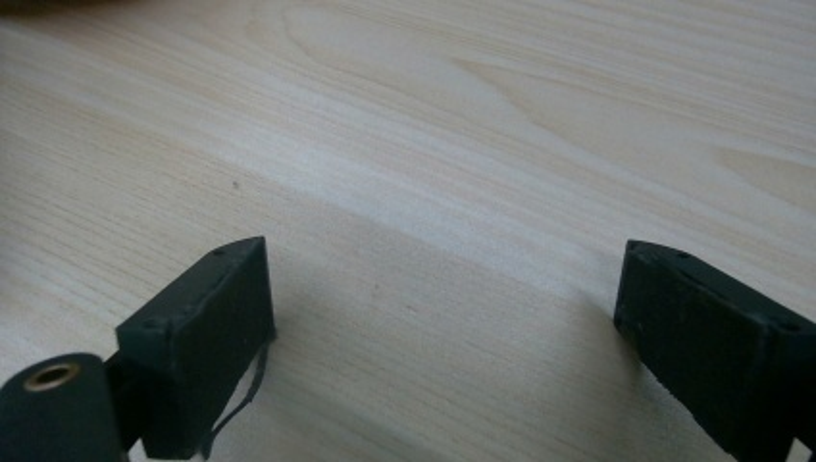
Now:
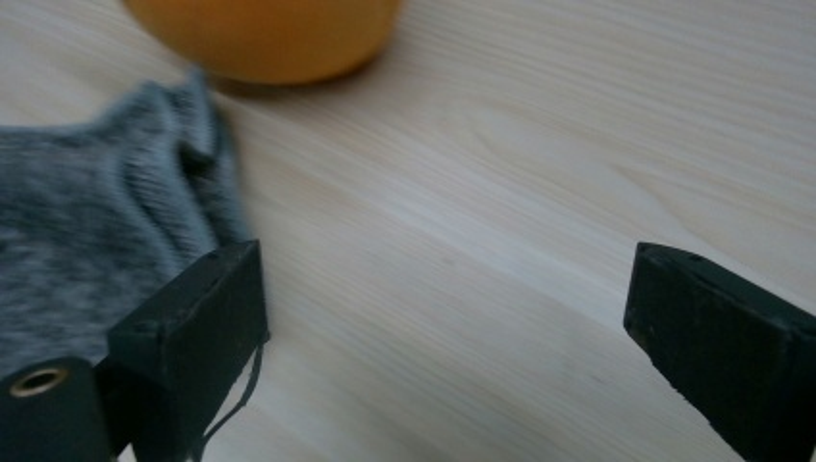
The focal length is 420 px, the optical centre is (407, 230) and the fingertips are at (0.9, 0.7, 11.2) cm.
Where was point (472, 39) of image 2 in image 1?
out of view
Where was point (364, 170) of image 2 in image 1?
[144, 88]
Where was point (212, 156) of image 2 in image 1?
out of view
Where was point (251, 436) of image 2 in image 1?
out of view
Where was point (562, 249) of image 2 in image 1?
[381, 157]
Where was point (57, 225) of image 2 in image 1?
out of view
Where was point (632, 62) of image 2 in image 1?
out of view
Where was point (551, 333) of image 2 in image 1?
[356, 258]
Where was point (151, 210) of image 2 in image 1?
out of view
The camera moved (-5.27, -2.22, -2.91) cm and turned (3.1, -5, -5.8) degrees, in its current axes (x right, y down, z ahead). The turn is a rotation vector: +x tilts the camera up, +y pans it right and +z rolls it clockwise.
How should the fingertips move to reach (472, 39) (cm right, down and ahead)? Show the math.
Match in image 1: out of view, so can't triangulate
Depth by eye ≈ 22.4 cm
Right of the camera = (x - centre x) * depth / focal length = (472 - 407) * 22.4 / 420 = 3.5 cm
Down from the camera = (y - centre y) * depth / focal length = (39 - 230) * 22.4 / 420 = -10.2 cm
From the fingertips = (right, down, depth) - fingertips = (3.5, -10.2, 22.4) - (0.9, 0.7, 11.2) = (2.6, -10.9, 11.2) cm
Would the fingertips close on that exact spot? no
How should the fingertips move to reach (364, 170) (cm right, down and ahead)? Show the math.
Match in image 1: (144, 88)
Lens distortion: small
Corrected for the turn = (144, 88) rotated by (-3.1, 5, 5.8) degrees = (210, 97)
Shift in x = 210 - 364 = -154 px
Pixels from centre = 210 - 407 = -197 px
Depth = (focal length * move right - pixels from centre * move ahead) / shift = (420 * (-5.27) - (-197) * (-2.91)) / (-154) = (-2213.4 - 573.27) / (-154) = -2786.67 / (-154) = 18.1 cm
Right of the camera = (x - centre x) * depth / focal length = (364 - 407) * 18.1 / 420 = -1.9 cm
Down from the camera = (y - centre y) * depth / focal length = (170 - 230) * 18.1 / 420 = -2.6 cm
From the fingertips = (right, down, depth) - fingertips = (-1.9, -2.6, 18.1) - (0.9, 0.7, 11.2) = (-2.8, -3.3, 6.9) cm
Would the fingertips close on that exact spot? no
